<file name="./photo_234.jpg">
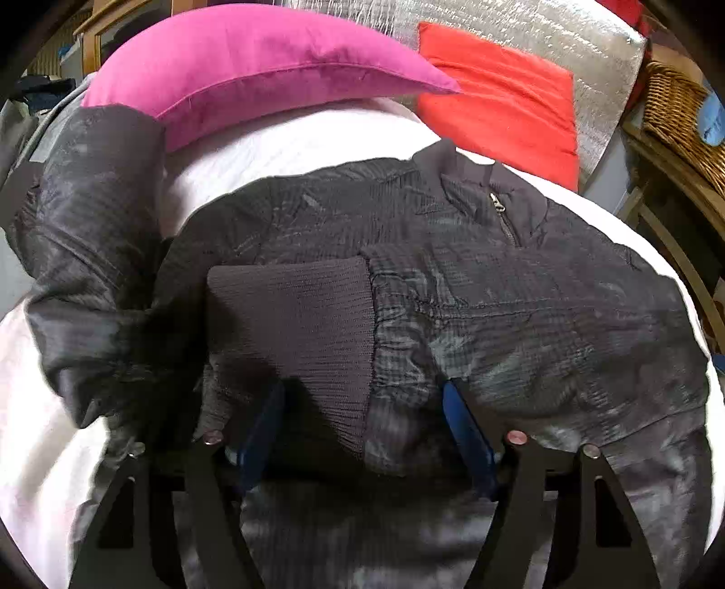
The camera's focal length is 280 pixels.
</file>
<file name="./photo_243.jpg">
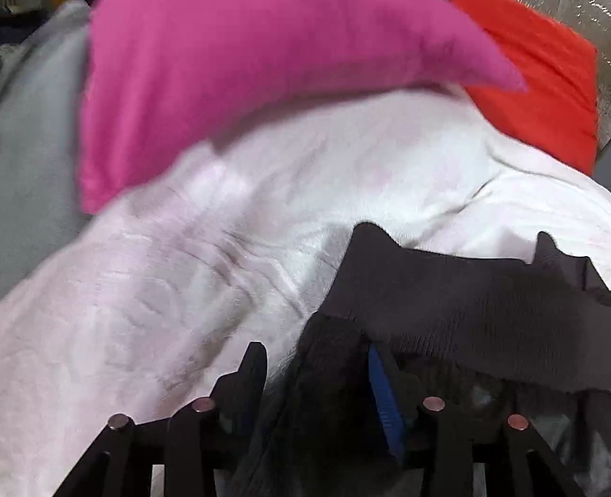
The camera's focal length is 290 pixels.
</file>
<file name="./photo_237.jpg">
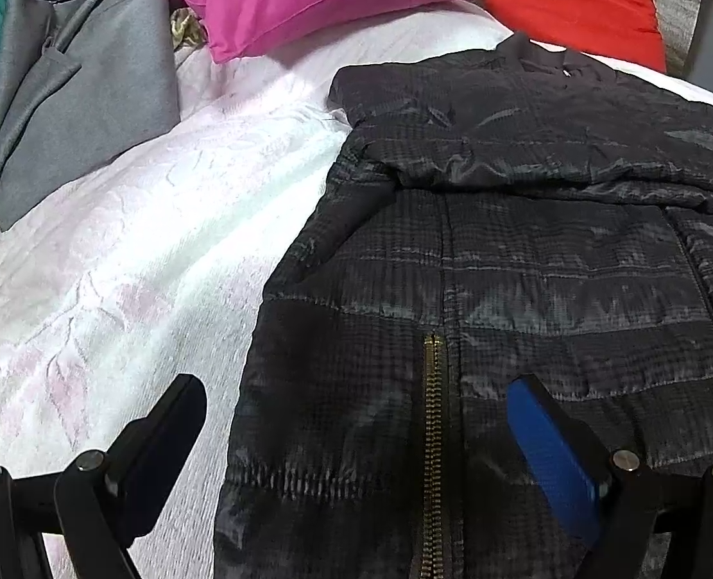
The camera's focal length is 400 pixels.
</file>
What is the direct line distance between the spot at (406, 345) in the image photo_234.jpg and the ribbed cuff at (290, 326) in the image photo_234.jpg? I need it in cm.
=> 5.3
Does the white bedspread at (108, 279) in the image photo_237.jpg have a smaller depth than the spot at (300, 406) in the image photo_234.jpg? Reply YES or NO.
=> NO.
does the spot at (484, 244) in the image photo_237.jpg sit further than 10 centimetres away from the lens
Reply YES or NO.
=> YES.
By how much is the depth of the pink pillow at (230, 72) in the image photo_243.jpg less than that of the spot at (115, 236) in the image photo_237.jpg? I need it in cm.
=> 13.9
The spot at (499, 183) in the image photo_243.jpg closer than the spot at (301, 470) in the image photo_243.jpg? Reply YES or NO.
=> NO.
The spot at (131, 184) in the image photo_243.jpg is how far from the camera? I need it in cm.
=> 13.1
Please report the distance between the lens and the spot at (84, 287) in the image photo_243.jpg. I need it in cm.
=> 17.6
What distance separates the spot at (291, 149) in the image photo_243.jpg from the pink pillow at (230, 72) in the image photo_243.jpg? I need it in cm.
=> 10.7
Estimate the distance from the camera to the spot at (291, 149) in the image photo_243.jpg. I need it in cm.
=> 22.3
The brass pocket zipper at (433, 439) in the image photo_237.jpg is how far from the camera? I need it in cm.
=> 13.3
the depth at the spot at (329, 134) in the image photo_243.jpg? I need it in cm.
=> 22.2
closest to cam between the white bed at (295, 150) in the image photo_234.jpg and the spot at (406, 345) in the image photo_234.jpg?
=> spot at (406, 345) in the image photo_234.jpg
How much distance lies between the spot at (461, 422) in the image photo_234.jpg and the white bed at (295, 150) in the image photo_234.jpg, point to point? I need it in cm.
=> 29.3
